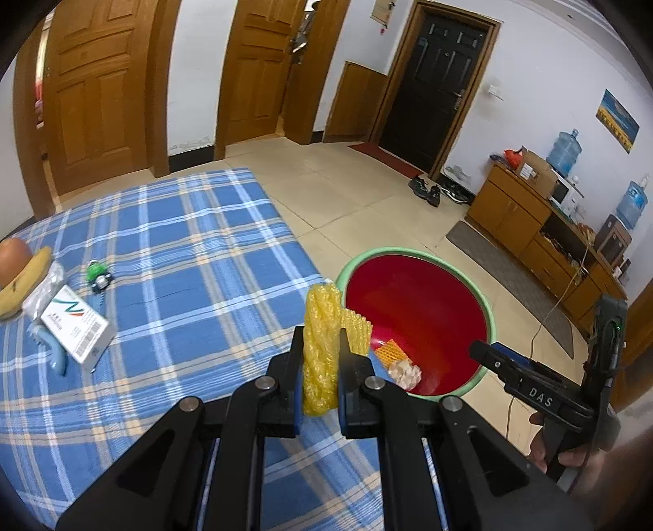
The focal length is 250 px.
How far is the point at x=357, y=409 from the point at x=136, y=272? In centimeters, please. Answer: 26.3 centimeters
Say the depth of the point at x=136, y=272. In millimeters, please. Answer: 217 millimeters
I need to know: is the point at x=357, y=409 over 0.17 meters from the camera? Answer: no
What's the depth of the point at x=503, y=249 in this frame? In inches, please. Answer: 66.4 inches
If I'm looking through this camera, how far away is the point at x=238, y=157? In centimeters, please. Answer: 167.6 centimeters
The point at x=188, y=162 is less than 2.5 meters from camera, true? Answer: yes
